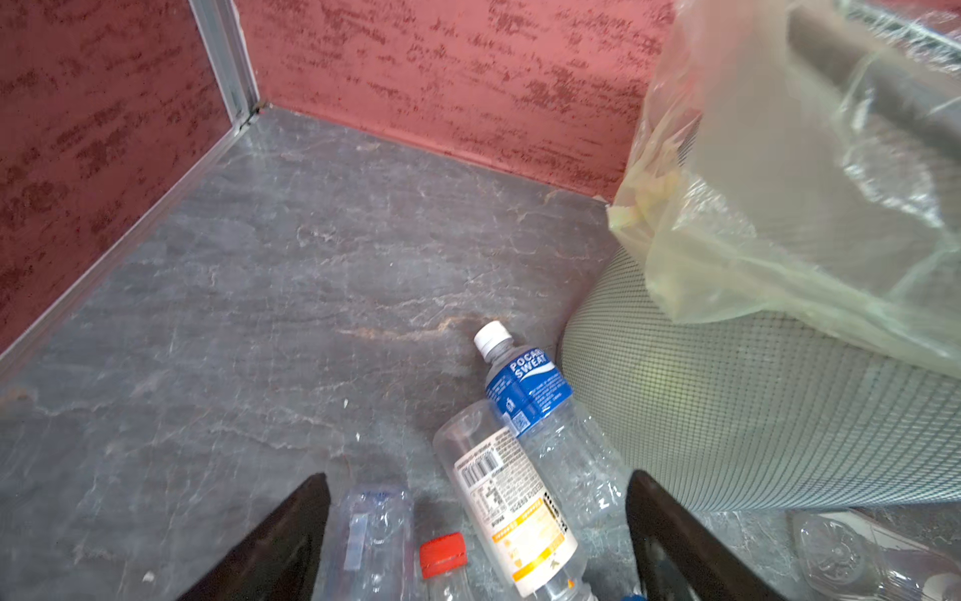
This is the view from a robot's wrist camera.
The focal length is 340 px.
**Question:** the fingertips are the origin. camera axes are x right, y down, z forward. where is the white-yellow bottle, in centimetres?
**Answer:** [2.9, 7.8, 12.7]

